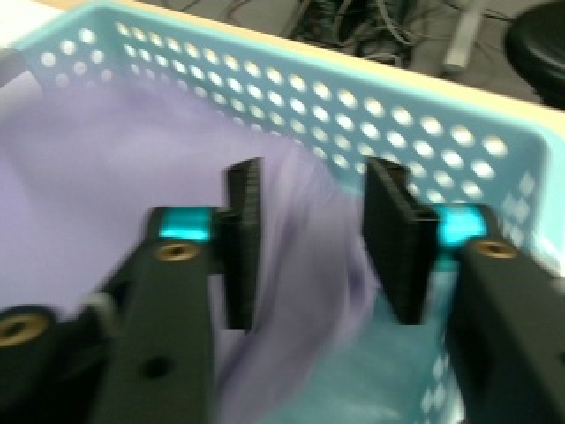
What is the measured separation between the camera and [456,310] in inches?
2.97

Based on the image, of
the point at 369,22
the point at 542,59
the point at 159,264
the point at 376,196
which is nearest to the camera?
the point at 159,264

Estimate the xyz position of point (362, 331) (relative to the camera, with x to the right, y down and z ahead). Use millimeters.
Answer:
(42, 62, 199)

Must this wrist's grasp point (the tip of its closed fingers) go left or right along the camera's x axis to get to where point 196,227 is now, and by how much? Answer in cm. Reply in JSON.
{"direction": "left", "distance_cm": 2.7}

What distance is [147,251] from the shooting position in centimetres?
7.3

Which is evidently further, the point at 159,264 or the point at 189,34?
the point at 189,34

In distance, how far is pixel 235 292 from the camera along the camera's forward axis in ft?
0.284

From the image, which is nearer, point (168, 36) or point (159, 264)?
point (159, 264)

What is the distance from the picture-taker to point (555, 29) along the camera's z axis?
0.745 metres

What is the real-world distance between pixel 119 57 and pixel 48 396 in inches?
10.78

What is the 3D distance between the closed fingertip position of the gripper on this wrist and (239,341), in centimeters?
10.0

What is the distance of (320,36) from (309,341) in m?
1.507

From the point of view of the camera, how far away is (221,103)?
25.5 centimetres

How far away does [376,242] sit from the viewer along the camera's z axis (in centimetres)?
10.5

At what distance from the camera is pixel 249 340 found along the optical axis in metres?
0.191

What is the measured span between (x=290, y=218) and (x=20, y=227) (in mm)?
156

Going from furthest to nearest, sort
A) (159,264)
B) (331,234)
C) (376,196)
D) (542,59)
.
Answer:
(542,59), (331,234), (376,196), (159,264)

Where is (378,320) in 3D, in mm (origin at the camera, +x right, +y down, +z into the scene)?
(50, 57, 200)

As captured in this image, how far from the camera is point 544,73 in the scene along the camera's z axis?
2.358 ft

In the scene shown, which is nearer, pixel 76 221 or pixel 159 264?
pixel 159 264

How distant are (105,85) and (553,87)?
795mm

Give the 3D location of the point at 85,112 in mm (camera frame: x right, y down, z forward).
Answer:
(-133, -67, 258)

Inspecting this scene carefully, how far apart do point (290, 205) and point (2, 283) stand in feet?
0.529

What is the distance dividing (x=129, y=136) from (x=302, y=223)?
129mm

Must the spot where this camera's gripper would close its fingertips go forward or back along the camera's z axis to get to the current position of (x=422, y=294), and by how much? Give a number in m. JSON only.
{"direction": "back", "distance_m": 0.021}

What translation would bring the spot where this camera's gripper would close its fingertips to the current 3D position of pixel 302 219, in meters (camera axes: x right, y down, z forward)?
(0.003, -0.002, 0.112)

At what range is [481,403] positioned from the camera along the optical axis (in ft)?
0.211
